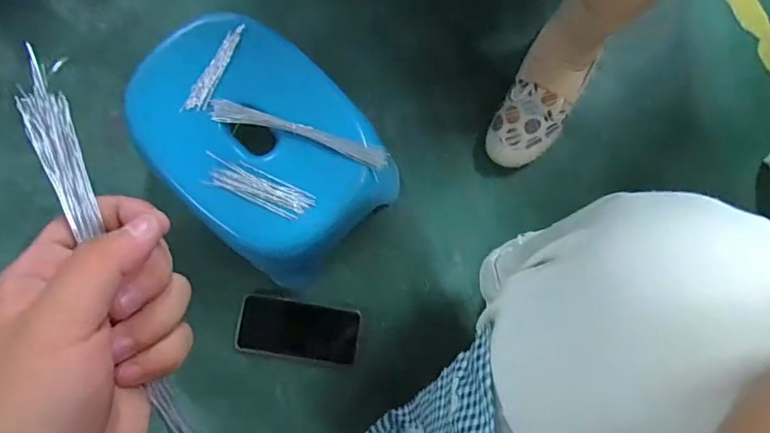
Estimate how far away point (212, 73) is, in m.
0.504
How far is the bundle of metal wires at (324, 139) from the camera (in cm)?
49.9
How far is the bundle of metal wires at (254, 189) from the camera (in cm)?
49.6
